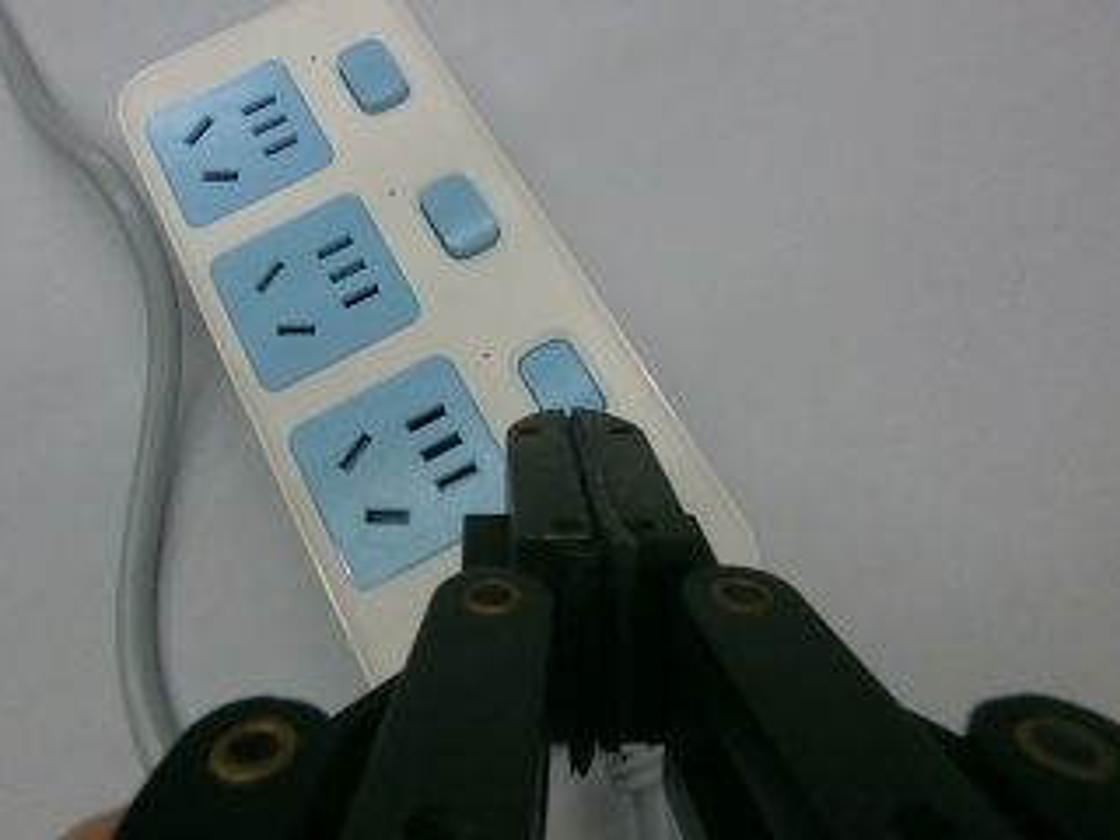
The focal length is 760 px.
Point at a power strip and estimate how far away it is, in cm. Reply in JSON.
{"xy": [411, 323], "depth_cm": 14.8}
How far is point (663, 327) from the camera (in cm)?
17.7
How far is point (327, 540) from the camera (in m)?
0.14
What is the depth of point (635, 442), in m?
0.10
